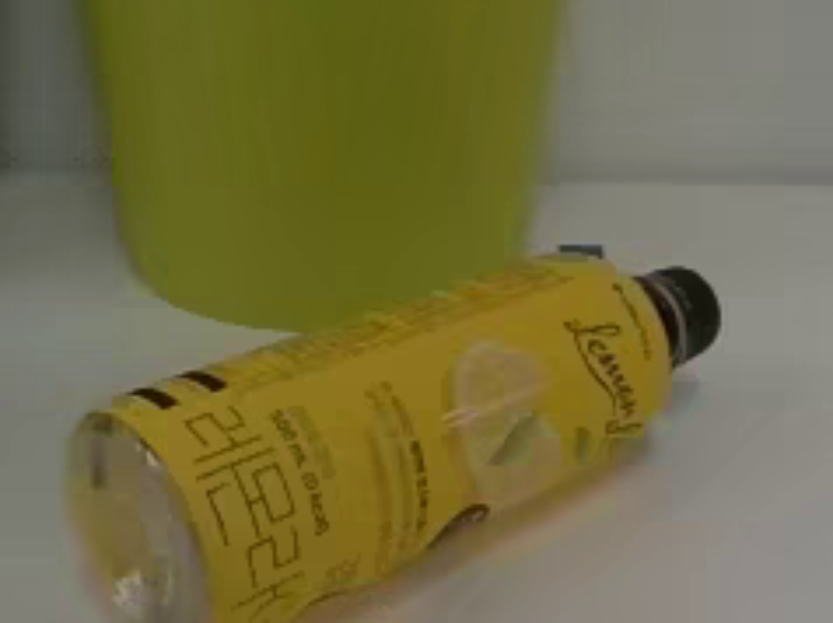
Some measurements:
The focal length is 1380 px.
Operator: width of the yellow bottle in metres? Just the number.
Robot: 0.055
